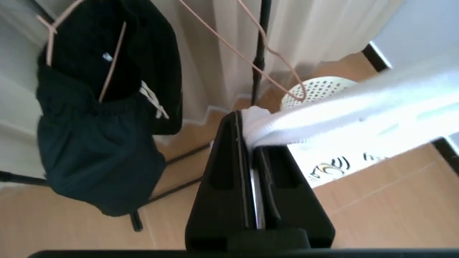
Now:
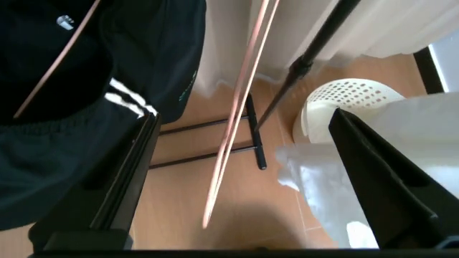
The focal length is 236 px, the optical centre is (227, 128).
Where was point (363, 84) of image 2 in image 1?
[325, 82]
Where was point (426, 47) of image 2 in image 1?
[368, 44]
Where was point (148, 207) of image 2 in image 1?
[168, 233]
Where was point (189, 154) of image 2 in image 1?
[196, 176]
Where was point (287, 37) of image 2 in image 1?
[253, 58]
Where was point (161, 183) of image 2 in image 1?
[176, 208]
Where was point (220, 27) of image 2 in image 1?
[199, 61]
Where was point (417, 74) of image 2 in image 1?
[371, 66]
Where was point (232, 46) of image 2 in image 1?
[211, 74]
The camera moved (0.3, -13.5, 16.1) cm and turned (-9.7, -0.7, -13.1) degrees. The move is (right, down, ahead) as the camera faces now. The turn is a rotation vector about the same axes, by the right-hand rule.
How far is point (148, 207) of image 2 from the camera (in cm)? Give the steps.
Same point in image 1: (168, 233)
Lens distortion: small
Without the rotation = (168, 233) rotated by (9.7, 0.7, 13.1) degrees = (157, 174)
Shift in y = 174 - 207 = -33 px
Pixels from centre = 174 - 128 = 46 px
Depth = (focal length * move down - pixels from centre * move ahead) / shift = (236 * (-13.5) - 46 * 16.1) / (-33) = (-3186 - 740.6) / (-33) = -3926.6 / (-33) = 119.0 cm
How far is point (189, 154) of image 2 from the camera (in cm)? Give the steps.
Same point in image 1: (196, 176)
Lens distortion: small
Without the rotation = (196, 176) rotated by (9.7, 0.7, 13.1) degrees = (194, 128)
Shift in y = 128 - 154 = -26 px
Pixels from centre = 128 - 128 = 0 px
Depth = (focal length * move down - pixels from centre * move ahead) / shift = (236 * (-13.5) - 0 * 16.1) / (-26) = (-3186 - 0) / (-26) = -3186 / (-26) = 122.5 cm
